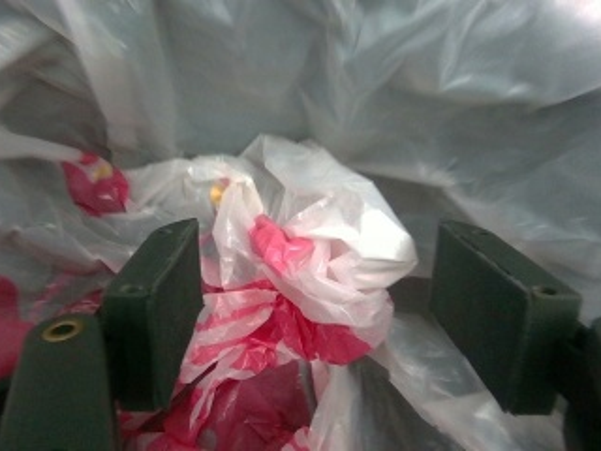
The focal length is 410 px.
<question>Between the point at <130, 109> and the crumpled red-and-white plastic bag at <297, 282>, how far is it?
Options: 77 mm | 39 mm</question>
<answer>77 mm</answer>
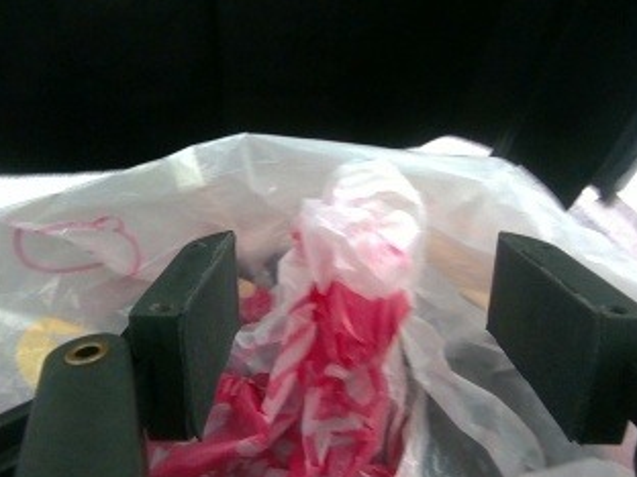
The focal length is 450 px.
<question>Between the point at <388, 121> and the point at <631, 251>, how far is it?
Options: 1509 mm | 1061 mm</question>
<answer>1061 mm</answer>
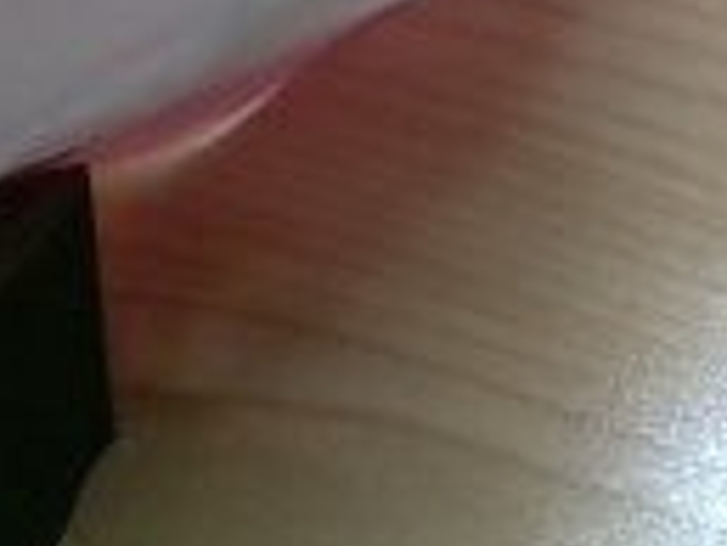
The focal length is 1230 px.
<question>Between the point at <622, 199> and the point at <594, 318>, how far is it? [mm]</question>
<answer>12 mm</answer>
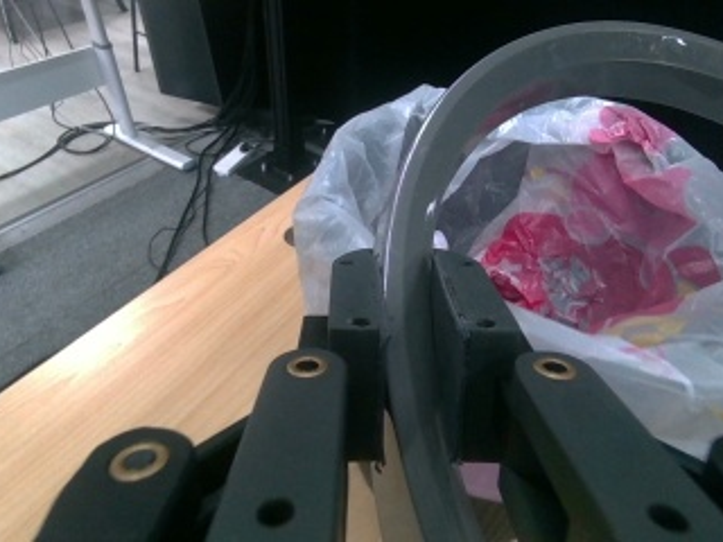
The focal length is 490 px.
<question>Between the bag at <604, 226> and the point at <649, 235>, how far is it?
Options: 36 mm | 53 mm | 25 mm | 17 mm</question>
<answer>36 mm</answer>
